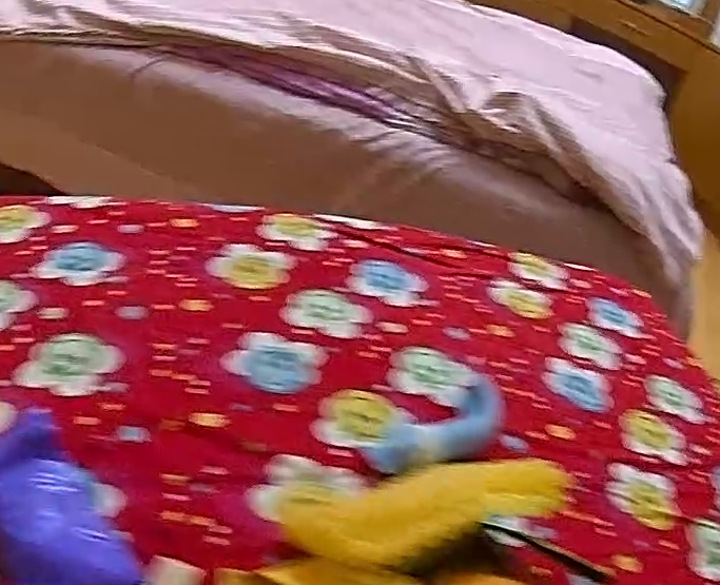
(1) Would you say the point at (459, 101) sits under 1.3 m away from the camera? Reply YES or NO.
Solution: YES.
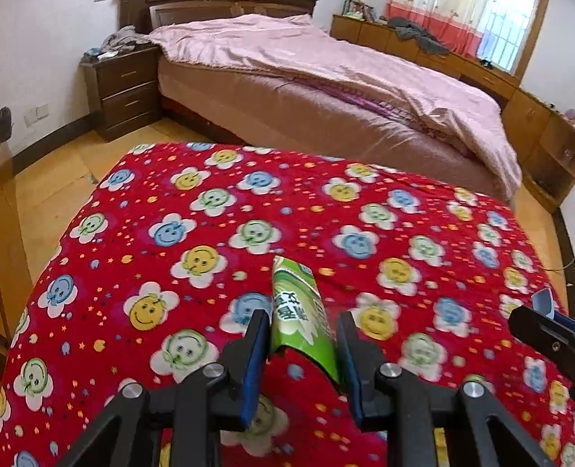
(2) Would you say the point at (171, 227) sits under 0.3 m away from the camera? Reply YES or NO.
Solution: YES.
